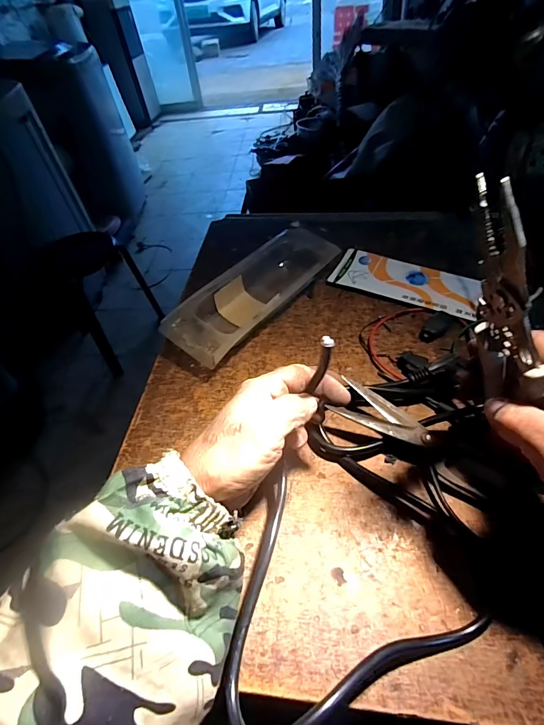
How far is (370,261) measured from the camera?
0.541 m

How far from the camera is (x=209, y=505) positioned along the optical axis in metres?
0.236

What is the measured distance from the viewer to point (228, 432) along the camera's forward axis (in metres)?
0.247

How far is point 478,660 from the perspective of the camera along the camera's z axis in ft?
0.838

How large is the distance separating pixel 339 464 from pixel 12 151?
1.659 m

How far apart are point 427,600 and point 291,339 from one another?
0.926 ft

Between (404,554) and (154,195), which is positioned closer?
(404,554)

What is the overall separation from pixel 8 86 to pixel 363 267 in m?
1.651

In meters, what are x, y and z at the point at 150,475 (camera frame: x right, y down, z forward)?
(-0.076, 0.070, 0.239)

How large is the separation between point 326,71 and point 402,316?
2.389 m

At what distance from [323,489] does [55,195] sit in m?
1.802

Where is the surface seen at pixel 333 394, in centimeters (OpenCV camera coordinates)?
(4.7, 2.5, 29.6)

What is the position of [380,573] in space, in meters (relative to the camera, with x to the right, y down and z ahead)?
(0.082, 0.161, 0.292)

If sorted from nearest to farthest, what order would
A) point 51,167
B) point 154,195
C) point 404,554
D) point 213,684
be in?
point 213,684 < point 404,554 < point 51,167 < point 154,195

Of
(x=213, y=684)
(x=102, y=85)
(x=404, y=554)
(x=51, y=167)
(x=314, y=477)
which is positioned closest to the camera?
(x=213, y=684)

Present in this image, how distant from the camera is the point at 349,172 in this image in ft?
5.456

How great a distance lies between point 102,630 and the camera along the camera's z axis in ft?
0.676

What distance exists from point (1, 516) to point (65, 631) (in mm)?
1343

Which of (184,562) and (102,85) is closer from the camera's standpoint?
(184,562)

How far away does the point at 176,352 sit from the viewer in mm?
449

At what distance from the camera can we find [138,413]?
397 millimetres

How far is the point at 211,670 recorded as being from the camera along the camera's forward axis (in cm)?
23.7

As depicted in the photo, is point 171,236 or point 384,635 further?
point 171,236
